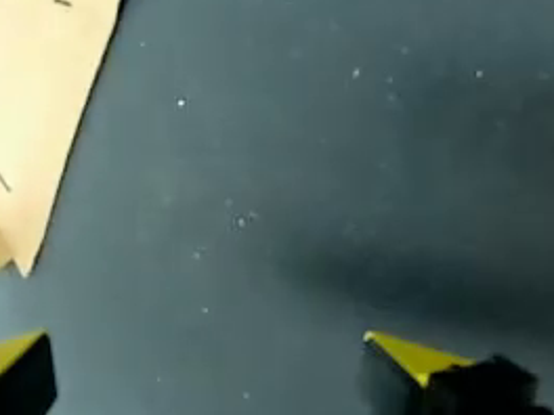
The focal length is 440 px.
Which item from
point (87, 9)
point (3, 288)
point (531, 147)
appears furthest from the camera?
point (3, 288)

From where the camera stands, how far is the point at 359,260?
197 millimetres

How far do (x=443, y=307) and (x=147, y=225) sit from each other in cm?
18.2

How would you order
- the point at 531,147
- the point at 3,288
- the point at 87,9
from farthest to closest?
the point at 3,288 > the point at 87,9 > the point at 531,147

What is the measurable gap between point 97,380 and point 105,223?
123 mm

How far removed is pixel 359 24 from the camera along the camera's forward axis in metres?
0.197

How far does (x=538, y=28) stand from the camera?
153 millimetres

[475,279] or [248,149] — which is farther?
[248,149]

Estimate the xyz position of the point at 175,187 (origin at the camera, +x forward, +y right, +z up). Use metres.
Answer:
(0.258, -0.061, 0.012)

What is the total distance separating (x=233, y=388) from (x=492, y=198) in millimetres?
165

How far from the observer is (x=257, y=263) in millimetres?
226

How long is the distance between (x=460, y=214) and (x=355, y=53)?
0.089m

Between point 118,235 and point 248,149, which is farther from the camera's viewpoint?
point 118,235

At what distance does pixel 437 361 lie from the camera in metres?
0.092

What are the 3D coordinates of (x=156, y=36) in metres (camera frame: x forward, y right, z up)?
(0.272, -0.079, 0.115)

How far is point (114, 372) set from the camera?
28.5 cm

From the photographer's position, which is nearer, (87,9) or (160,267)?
(160,267)

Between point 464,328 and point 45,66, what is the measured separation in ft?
1.267

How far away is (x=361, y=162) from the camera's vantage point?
198 mm

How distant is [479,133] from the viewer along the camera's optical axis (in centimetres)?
17.0

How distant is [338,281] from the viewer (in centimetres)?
20.2

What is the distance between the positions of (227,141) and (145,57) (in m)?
0.097

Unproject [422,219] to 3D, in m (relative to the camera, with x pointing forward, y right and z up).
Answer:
(0.183, 0.063, -0.006)
